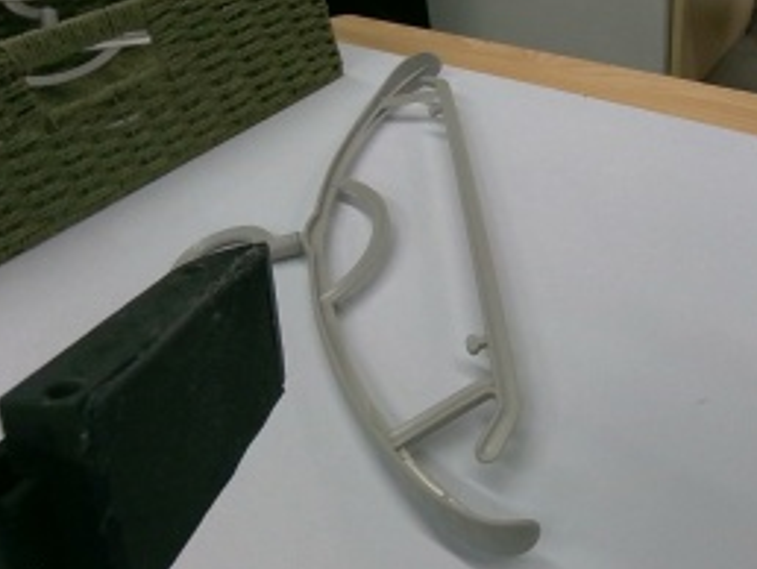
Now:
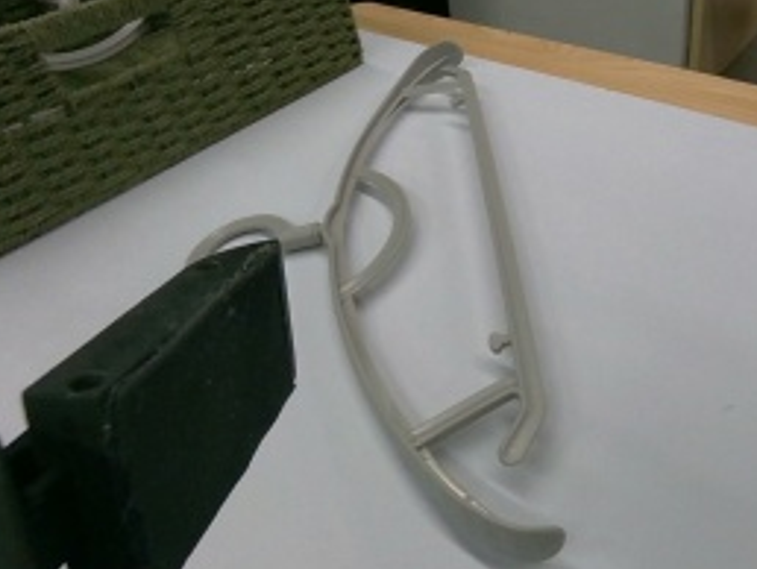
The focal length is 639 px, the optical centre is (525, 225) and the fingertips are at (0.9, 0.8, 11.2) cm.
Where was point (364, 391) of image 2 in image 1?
[344, 395]
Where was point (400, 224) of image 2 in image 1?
[379, 232]
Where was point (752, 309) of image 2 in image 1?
[726, 308]
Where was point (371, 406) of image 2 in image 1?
[350, 409]
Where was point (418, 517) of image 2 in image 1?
[397, 516]
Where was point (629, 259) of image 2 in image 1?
[605, 261]
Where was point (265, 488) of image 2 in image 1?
[246, 491]
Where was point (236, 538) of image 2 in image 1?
[218, 541]
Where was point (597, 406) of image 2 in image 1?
[576, 405]
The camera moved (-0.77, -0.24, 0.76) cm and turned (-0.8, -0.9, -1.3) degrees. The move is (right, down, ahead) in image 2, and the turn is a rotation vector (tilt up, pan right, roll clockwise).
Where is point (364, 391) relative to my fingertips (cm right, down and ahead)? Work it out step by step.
In image 1: (344, 395)
Lens distortion: small, but the shift is too small to rely on once the turn is undone
Depth ≈ 28.5 cm
Right of the camera = (x − centre x) × depth / focal length = (364 − 525) × 28.5 / 639 = -7.2 cm
Down from the camera = (y − centre y) × depth / focal length = (391 − 225) × 28.5 / 639 = 7.4 cm
Offset = (right, down, depth) − fingertips = (-7.2, 7.4, 28.5) − (0.9, 0.8, 11.2) = (-8.1, 6.6, 17.3) cm
Between the fingers? no
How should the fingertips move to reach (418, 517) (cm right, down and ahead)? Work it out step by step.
In image 1: (397, 516)
Lens distortion: small
Corrected for the turn = (397, 516) rotated by (0.8, 0.9, 1.3) degrees = (402, 502)
Parallax in x = 402 − 418 = -16 px
Pixels from centre = 402 − 525 = -123 px
Depth = (focal length × move right − pixels from centre × move ahead) / parallax = (639 × (-0.77) − (-123) × 0.76) / (-16) = (-492.03 − (-93.48)) / (-16) = -398.55 / (-16) = 24.9 cm
Right of the camera = (x − centre x) × depth / focal length = (418 − 525) × 24.9 / 639 = -4.2 cm
Down from the camera = (y − centre y) × depth / focal length = (517 − 225) × 24.9 / 639 = 11.4 cm
Offset = (right, down, depth) − fingertips = (-4.2, 11.4, 24.9) − (0.9, 0.8, 11.2) = (-5.1, 10.6, 13.7) cm
Between the fingers? no
